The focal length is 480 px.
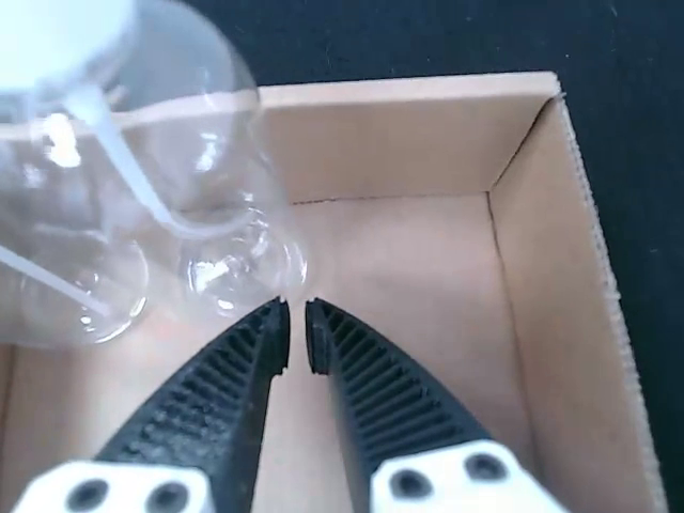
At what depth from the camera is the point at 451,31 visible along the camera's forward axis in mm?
182

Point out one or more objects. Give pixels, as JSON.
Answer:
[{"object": "box", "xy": [556, 246]}, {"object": "standing bottles", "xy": [215, 182]}]

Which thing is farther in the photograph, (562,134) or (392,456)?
(562,134)

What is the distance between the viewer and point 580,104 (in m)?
0.172

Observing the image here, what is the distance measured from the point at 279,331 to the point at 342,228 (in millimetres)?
60

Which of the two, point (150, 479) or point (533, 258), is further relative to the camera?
point (533, 258)

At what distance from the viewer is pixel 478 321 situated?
0.156 meters

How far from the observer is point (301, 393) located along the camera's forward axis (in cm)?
15.3

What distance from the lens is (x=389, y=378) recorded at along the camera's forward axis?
100 mm

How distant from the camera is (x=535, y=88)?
117 millimetres

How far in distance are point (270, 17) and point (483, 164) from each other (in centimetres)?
10.5

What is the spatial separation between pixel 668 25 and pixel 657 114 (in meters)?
0.039

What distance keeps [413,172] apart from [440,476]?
100 millimetres

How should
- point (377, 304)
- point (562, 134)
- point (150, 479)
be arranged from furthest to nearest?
point (377, 304) > point (562, 134) > point (150, 479)

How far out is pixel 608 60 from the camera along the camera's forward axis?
174mm

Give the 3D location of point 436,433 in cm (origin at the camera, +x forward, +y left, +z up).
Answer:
(8.7, -1.8, -3.2)

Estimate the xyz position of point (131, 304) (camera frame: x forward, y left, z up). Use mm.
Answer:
(158, 66, -17)

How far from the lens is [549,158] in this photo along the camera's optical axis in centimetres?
12.5
